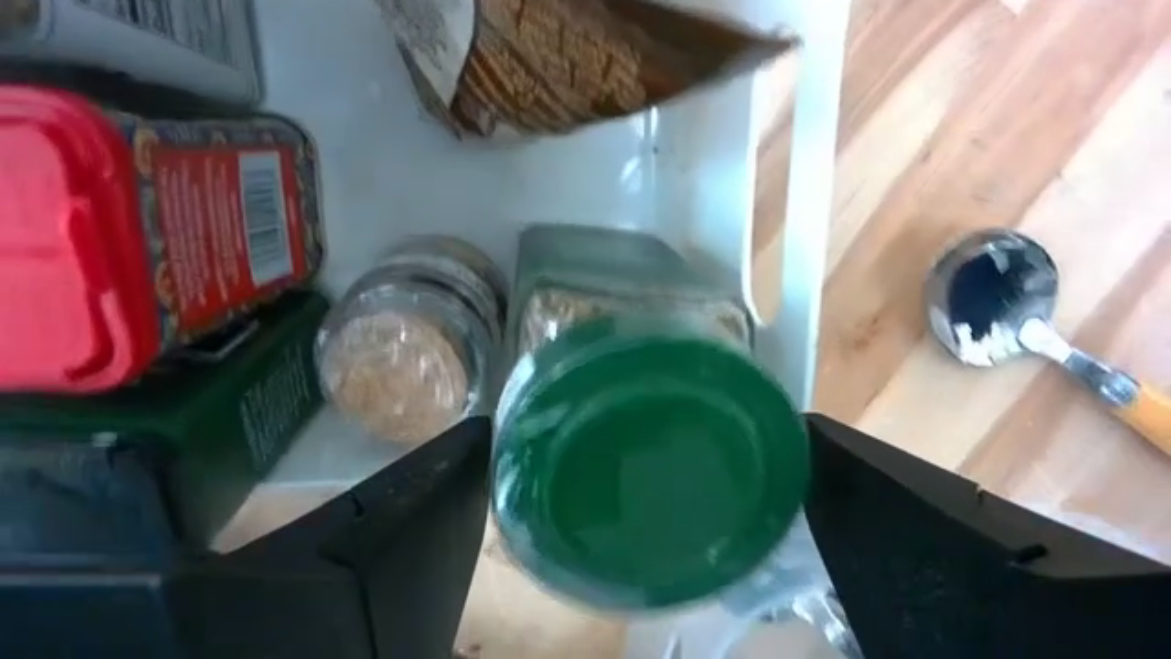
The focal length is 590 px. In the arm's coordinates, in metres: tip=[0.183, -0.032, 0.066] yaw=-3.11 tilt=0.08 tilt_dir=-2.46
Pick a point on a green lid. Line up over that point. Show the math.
Green lid: pixel (652, 475)
Going straight down, the gripper lands at: (645, 438)
Gap right in the picture ≈ -0.003 m
Gap up in the picture ≈ 0.007 m, ignoring height (the point only appears below the landing spot because of the viewpoint)
Picture right, in the arm's axes = (cos(yaw), sin(yaw)) = (cos(-3.11), sin(-3.11)) = (-1.000, -0.032)
Picture up, in the arm's axes = (-sin(yaw), cos(yaw)) = (0.032, -1.000)
Move = gap right × picture right + gap up × picture up = -0.003 × (-1.000, -0.032) + 0.007 × (0.032, -1.000) = (0.003, -0.007) m
Goal = tip + move = (0.183, -0.032) + (0.003, -0.007) = (0.186, -0.039) m
Distance to move = √(0.003² + (-0.007)²) = 0.008 m
Lined up before moving (within 0.02 m)? 0.008 < 0.02, so yes
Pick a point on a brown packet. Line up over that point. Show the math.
Brown packet: pixel (531, 66)
Going straight down, the gripper lands at: (645, 438)
Gap right in the picture ≈ -0.019 m
Gap up in the picture ≈ 0.063 m
Picture right, in the arm's axes = (cos(yaw), sin(yaw)) = (cos(-3.11), sin(-3.11)) = (-1.000, -0.032)
Picture up, in the arm's axes = (-sin(yaw), cos(yaw)) = (0.032, -1.000)
Move = gap right × picture right + gap up × picture up = -0.019 × (-1.000, -0.032) + 0.063 × (0.032, -1.000) = (0.021, -0.062) m
Goal = tip + move = (0.183, -0.032) + (0.021, -0.062) = (0.204, -0.094) m
Distance to move = √(0.021² + (-0.062)²) = 0.065 m
Lined up before moving (within 0.02 m)? 0.065 ≥ 0.02, so no
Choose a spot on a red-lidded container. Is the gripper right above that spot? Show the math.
Red-lidded container: pixel (160, 211)
Going straight down, the gripper lands at: (645, 438)
Gap right in the picture ≈ -0.085 m
Gap up in the picture ≈ 0.041 m
Picture right, in the arm's axes = (cos(yaw), sin(yaw)) = (cos(-3.11), sin(-3.11)) = (-1.000, -0.032)
Picture up, in the arm's axes = (-sin(yaw), cos(yaw)) = (0.032, -1.000)
Move = gap right × picture right + gap up × picture up = -0.085 × (-1.000, -0.032) + 0.041 × (0.032, -1.000) = (0.086, -0.038) m
Goal = tip + move = (0.183, -0.032) + (0.086, -0.038) = (0.269, -0.070) m
Distance to move = √(0.086² + (-0.038)²) = 0.094 m
Lined up (within 0.02 m)? 0.094 ≥ 0.02, so no
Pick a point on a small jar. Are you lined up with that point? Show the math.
Small jar: pixel (412, 330)
Going straight down, the gripper lands at: (645, 438)
Gap right in the picture ≈ -0.046 m
Gap up in the picture ≈ 0.015 m
Picture right, in the arm's axes = (cos(yaw), sin(yaw)) = (cos(-3.11), sin(-3.11)) = (-1.000, -0.032)
Picture up, in the arm's axes = (-sin(yaw), cos(yaw)) = (0.032, -1.000)
Move = gap right × picture right + gap up × picture up = -0.046 × (-1.000, -0.032) + 0.015 × (0.032, -1.000) = (0.046, -0.014) m
Goal = tip + move = (0.183, -0.032) + (0.046, -0.014) = (0.229, -0.046) m
Distance to move = √(0.046² + (-0.014)²) = 0.048 m
Lined up (within 0.02 m)? 0.048 ≥ 0.02, so no
